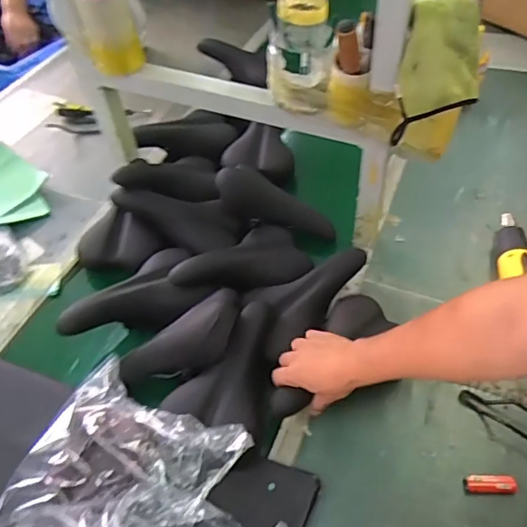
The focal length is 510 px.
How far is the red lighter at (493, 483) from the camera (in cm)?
74.9
